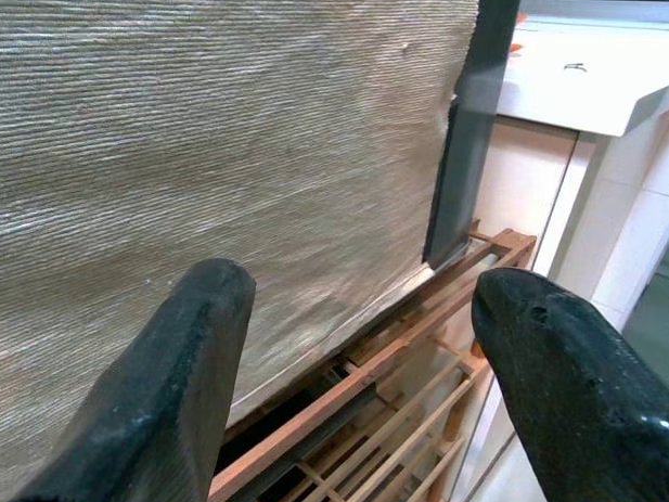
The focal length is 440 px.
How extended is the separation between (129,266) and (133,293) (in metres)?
0.01

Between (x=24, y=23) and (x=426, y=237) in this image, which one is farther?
(x=426, y=237)

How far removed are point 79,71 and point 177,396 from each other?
0.11 metres

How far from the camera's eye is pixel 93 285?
0.504ft

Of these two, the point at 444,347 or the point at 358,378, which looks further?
the point at 444,347

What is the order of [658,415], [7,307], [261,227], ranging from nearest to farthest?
[658,415] < [7,307] < [261,227]

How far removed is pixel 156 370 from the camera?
60mm

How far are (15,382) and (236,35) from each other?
14.4 cm

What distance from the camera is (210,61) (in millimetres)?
153

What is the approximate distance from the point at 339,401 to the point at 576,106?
1.191 ft

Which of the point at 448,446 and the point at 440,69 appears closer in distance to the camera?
the point at 440,69

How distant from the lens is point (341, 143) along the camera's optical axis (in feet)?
0.72

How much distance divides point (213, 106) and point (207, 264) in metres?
0.09

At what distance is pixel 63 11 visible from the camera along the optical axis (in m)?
0.12

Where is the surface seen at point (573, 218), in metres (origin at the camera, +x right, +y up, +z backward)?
(0.274, 0.038, -0.501)

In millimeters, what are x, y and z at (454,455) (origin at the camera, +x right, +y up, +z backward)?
(192, -327, -698)

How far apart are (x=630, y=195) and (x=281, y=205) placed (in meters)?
0.83

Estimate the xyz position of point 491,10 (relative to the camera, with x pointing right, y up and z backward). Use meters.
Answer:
(0.105, 0.162, -0.289)

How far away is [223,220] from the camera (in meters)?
0.18

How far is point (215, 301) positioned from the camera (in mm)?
76

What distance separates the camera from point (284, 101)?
7.26 inches

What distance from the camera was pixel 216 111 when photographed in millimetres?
162

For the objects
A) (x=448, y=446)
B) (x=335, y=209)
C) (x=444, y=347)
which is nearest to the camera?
(x=335, y=209)
